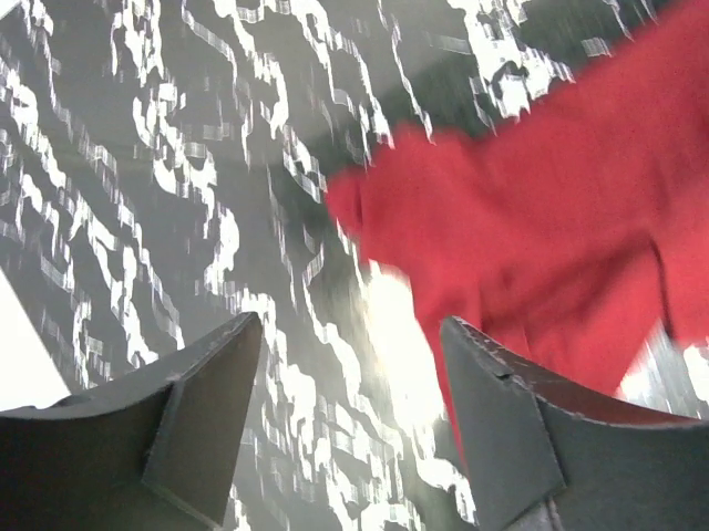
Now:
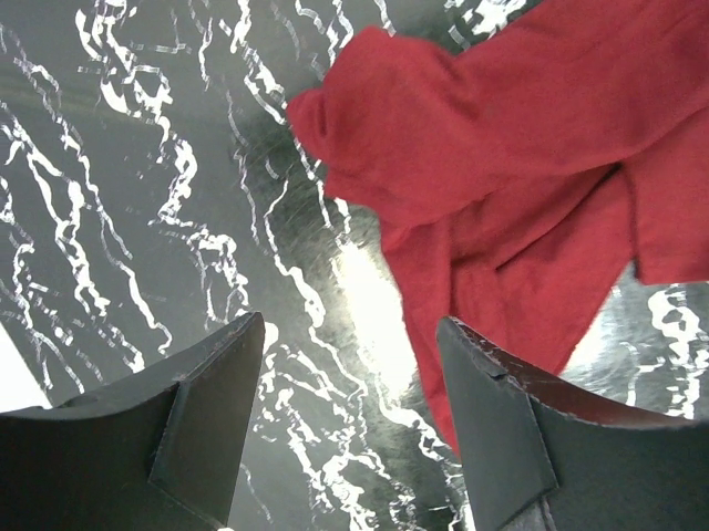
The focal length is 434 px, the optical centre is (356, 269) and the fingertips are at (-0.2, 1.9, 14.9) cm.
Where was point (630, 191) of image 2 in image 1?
[657, 258]
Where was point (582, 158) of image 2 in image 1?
[604, 229]
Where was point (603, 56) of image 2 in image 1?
[622, 135]
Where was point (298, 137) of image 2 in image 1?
[336, 218]
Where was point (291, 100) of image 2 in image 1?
[329, 185]
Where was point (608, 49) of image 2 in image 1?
[628, 128]
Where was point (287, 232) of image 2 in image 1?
[325, 301]
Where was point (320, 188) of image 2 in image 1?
[355, 261]
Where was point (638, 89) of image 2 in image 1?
[659, 164]
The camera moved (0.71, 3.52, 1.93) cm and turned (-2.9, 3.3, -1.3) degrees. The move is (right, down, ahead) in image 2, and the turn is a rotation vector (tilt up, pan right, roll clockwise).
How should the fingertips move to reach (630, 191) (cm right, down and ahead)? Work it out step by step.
In image 1: (657, 258)
Lens distortion: small
Without the rotation = (657, 258) rotated by (2.9, -3.3, 1.3) degrees = (622, 243)
Shift in y = 243 - 191 = 52 px
Pixels from centre = 243 - 269 = -26 px
Depth = (focal length * move down - pixels from centre * move ahead) / shift = (434 * 3.52 - (-26) * 1.93) / 52 = (1527.68 - (-50.18)) / 52 = 1577.86 / 52 = 30.3 cm
Right of the camera ≈ 19.4 cm
Down from the camera ≈ -5.5 cm
From the fingertips = (right, down, depth) - fingertips = (19.4, -5.5, 30.3) - (-0.2, 1.9, 14.9) = (19.6, -7.4, 15.4) cm
Between the fingers? no
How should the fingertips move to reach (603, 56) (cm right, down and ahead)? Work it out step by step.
In image 1: (622, 135)
Lens distortion: small
Without the rotation = (622, 135) rotated by (2.9, -3.3, 1.3) degrees = (596, 121)
Shift in y = 121 - 56 = 65 px
Pixels from centre = 121 - 269 = -148 px
Depth = (focal length * move down - pixels from centre * move ahead) / shift = (434 * 3.52 - (-148) * 1.93) / 65 = (1527.68 - (-285.64)) / 65 = 1813.32 / 65 = 27.9 cm
Right of the camera ≈ 16.1 cm
Down from the camera ≈ -13.9 cm
From the fingertips = (right, down, depth) - fingertips = (16.1, -13.9, 27.9) - (-0.2, 1.9, 14.9) = (16.3, -15.8, 13.0) cm
Between the fingers? no
